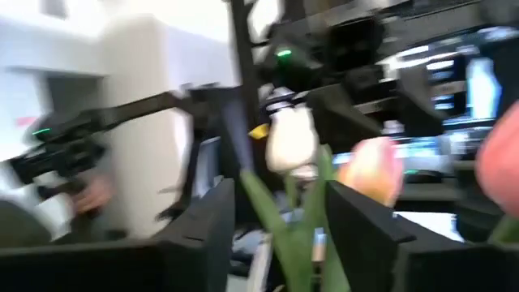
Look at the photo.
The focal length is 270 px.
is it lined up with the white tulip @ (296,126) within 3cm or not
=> yes
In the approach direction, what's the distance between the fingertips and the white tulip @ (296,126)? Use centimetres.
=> 10.8cm
